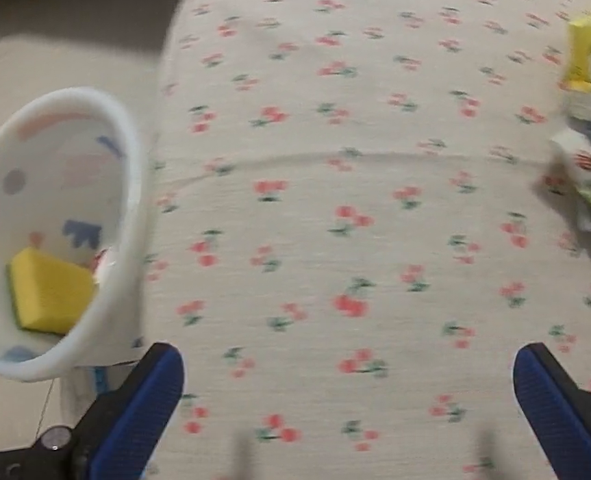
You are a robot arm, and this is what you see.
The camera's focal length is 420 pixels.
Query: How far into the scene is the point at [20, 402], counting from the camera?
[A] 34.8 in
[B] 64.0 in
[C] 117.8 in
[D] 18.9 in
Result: D
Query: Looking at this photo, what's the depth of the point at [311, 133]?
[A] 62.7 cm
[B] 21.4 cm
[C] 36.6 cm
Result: B
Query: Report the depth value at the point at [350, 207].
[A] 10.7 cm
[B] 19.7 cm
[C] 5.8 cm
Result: B
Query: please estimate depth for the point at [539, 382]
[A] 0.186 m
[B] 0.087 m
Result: B
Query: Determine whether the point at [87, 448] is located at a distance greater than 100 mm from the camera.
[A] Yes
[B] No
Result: B
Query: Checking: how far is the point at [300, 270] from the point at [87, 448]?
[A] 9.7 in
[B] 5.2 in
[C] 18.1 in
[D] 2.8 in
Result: B
